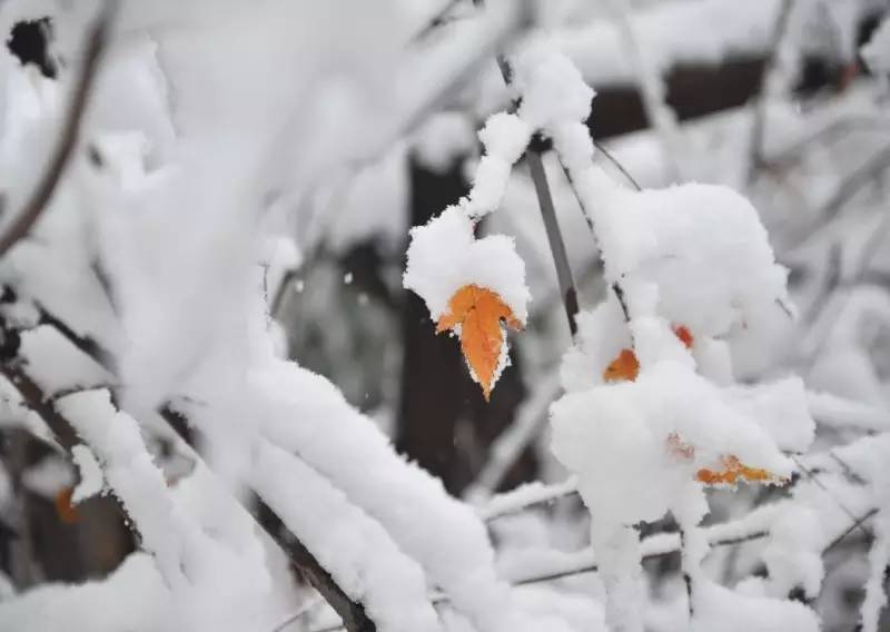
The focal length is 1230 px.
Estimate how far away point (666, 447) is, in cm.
50.3
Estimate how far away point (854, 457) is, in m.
0.640
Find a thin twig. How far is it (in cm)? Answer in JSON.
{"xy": [549, 219], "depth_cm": 53.1}
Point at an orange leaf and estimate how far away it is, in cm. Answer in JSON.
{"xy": [478, 329], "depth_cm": 50.6}
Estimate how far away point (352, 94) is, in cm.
39.8
